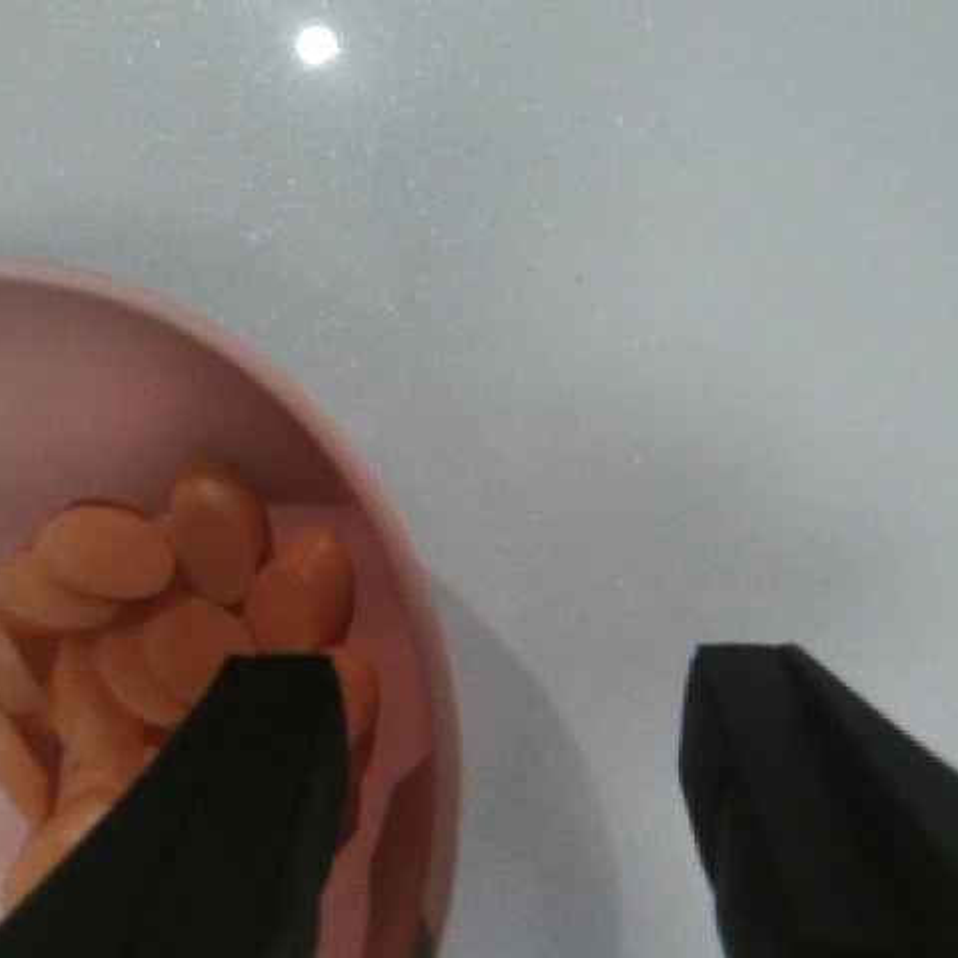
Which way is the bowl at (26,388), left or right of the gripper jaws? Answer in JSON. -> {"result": "left"}
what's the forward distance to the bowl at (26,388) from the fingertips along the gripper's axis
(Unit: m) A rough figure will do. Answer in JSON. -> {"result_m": 0.05}
